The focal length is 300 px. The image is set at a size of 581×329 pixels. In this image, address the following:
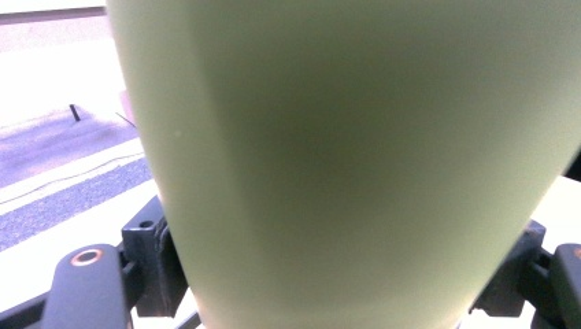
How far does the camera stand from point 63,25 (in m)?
1.145

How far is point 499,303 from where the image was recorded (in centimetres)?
7.2

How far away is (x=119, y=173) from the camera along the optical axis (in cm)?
144.3

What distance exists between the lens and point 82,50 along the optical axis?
4.023 ft

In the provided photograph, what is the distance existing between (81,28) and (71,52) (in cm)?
10.7

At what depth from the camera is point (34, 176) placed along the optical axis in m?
1.414

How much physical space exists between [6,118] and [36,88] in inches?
6.21

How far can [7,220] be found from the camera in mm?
1190

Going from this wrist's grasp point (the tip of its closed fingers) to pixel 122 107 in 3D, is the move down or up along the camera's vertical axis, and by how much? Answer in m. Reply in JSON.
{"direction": "up", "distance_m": 0.358}

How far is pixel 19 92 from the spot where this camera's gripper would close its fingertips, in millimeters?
1501

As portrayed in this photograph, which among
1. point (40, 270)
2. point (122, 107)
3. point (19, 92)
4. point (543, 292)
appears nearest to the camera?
point (543, 292)

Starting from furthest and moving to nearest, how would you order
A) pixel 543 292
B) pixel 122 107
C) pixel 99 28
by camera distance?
pixel 122 107
pixel 99 28
pixel 543 292

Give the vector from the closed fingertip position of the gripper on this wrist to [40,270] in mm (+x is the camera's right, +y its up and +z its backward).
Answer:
(-229, -86, -145)

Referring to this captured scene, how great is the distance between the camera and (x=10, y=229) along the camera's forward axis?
3.780 ft

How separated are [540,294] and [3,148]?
7.258ft

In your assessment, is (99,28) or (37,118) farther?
(37,118)

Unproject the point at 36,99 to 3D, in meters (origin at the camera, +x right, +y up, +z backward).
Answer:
(-1.025, 0.264, -1.189)

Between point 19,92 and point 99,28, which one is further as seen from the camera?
point 99,28

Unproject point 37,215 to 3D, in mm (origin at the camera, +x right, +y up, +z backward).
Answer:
(-1037, -209, -1209)

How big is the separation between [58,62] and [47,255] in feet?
4.128

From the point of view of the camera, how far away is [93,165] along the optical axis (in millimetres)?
1490

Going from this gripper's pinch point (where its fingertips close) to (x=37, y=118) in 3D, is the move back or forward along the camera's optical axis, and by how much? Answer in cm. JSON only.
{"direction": "forward", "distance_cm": 175.2}

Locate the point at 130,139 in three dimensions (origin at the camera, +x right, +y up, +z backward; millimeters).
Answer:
(-916, 147, -1698)

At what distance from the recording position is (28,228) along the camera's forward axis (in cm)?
115.7

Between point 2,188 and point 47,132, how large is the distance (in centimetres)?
51.4

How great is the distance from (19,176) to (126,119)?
629 mm

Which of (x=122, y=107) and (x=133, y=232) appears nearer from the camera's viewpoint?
(x=133, y=232)
